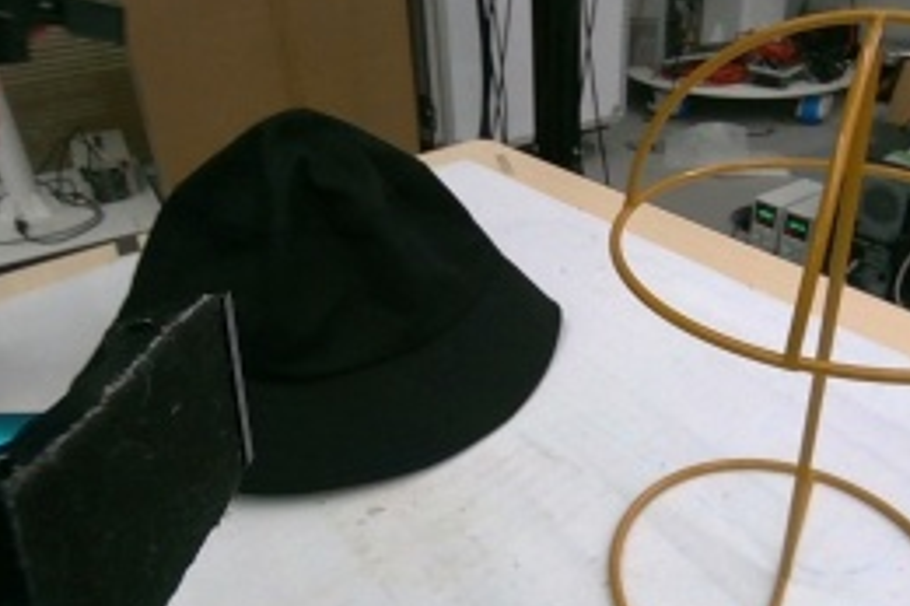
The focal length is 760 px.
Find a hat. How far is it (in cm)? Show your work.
Position in the image: (397, 327)
Opposite edges: (191, 175), (453, 453)
Size in pixels = √((453 − 191)² + (453 − 175)²) = 382 px
Actual size ≈ 22.4 cm
Depth = focal length × actual size / size in pixels = 760 × 22.4 / 382 = 44.6 cm
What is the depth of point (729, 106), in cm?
331.7
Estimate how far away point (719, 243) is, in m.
0.674
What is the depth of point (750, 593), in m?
0.344
